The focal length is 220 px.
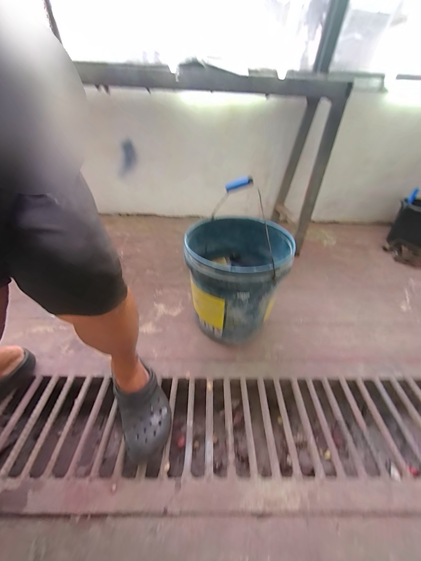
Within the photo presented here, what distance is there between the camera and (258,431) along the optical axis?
0.649m

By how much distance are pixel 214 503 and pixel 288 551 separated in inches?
5.80

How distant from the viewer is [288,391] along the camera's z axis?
27.88 inches

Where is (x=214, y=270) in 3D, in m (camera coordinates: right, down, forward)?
(0.010, -0.024, 0.526)

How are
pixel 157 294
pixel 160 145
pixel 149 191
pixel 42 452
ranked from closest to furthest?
pixel 42 452 → pixel 157 294 → pixel 160 145 → pixel 149 191

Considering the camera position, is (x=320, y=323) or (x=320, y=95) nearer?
(x=320, y=323)

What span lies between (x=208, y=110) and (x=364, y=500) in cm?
152.8

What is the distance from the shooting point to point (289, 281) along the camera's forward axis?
959mm

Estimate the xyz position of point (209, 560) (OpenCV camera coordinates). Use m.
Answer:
(-0.001, 0.499, 0.395)

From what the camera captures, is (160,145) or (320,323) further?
(160,145)

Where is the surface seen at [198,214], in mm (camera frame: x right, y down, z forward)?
(-76, -430, 1451)

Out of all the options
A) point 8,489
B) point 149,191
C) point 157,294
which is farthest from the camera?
point 149,191

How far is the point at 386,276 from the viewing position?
3.641 feet

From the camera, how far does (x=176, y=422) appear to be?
2.190ft

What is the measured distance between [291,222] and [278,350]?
749 millimetres

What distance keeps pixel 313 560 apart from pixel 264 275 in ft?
1.751

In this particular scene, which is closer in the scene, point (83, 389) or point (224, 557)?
point (224, 557)

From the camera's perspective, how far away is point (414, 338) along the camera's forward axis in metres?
0.794

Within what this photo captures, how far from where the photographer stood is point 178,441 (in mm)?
634

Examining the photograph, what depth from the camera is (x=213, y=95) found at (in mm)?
1056

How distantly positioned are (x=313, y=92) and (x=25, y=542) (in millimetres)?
1613

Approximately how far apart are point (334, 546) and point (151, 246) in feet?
3.884

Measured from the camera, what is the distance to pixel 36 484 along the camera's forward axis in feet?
1.513
